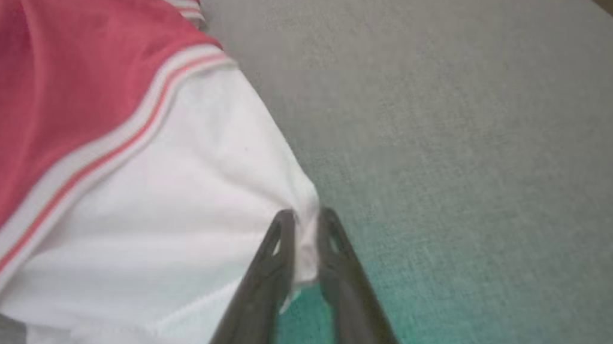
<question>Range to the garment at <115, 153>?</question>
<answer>The camera is 12.8cm from the garment at <115, 153>.</answer>
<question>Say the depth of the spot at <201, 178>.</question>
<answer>12.1cm, roughly.</answer>
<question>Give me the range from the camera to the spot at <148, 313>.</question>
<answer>10.3cm, roughly.</answer>
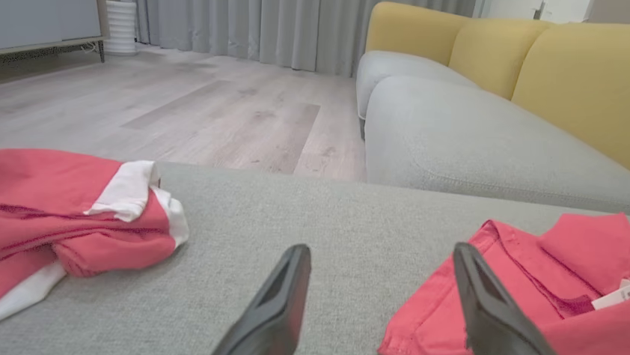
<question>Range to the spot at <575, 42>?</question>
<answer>The camera is 116.5cm from the spot at <575, 42>.</answer>
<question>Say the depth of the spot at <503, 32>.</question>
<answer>176.8cm, roughly.</answer>
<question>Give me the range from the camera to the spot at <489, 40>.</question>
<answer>191.4cm, roughly.</answer>
